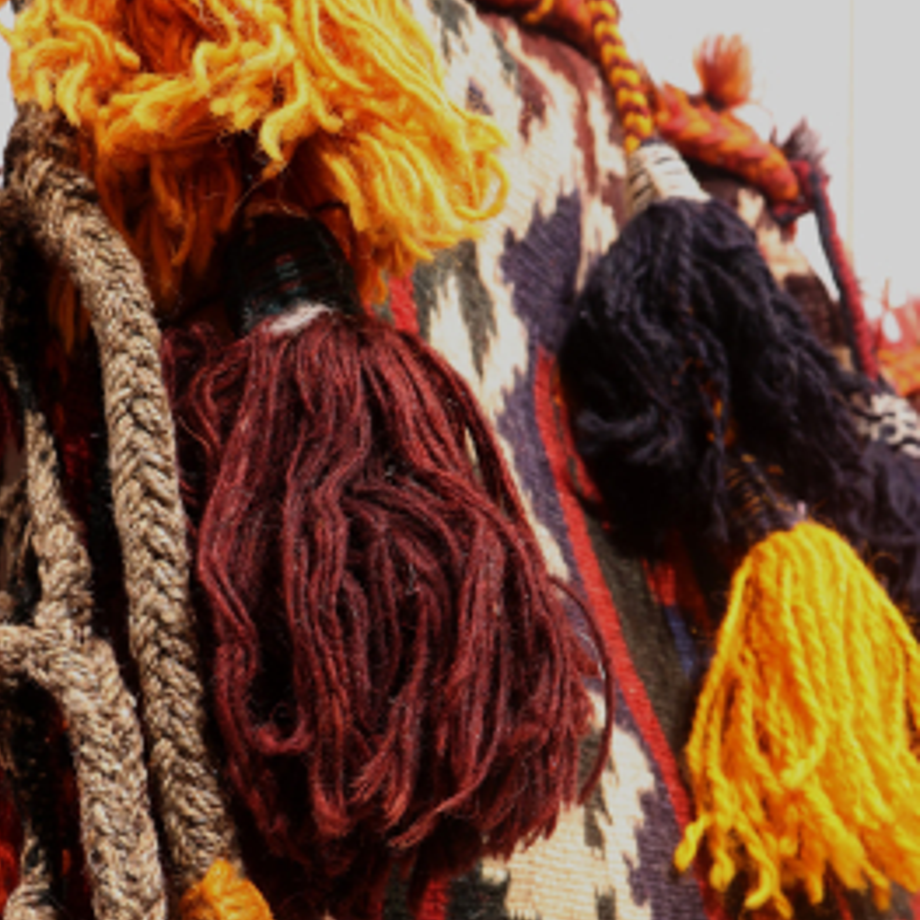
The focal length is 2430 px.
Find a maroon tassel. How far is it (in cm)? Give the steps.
Pixel: (365, 596)
Opposite edges: (267, 218), (435, 876)
Span in pixels = √((435 − 267)² + (876 − 218)²) = 679 px
Actual span ≈ 12.6 cm
Depth = focal length × actual span / span in pixels = 2430 × 12.6 / 679 = 45.1 cm
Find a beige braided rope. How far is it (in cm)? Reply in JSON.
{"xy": [113, 904], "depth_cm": 44.4}
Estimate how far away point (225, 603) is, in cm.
44.9
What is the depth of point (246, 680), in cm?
44.6
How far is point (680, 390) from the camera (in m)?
0.615
